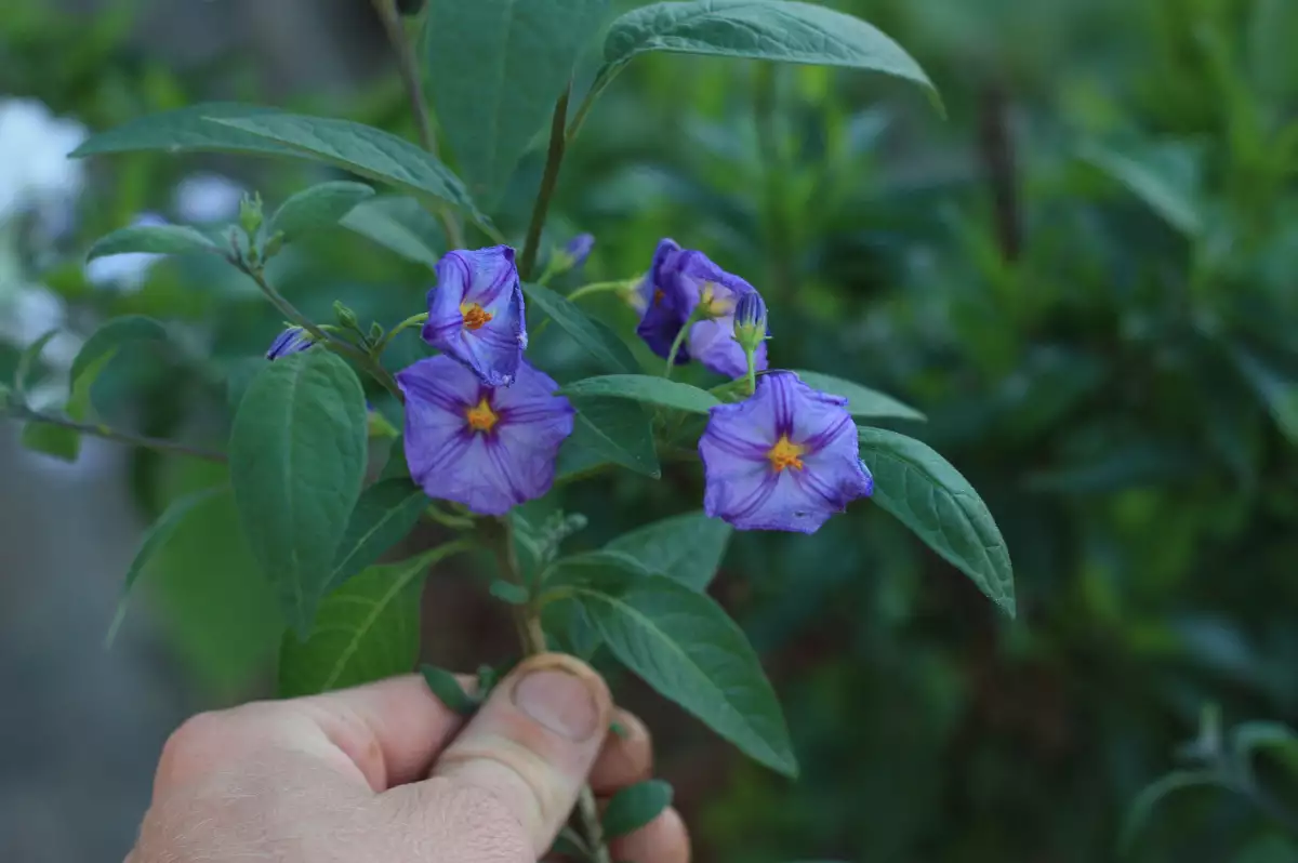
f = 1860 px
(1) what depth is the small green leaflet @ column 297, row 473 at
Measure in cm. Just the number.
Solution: 26.9
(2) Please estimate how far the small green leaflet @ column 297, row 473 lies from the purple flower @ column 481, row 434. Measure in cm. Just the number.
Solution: 3.7
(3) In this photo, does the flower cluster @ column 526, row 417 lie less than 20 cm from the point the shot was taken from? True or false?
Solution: False.
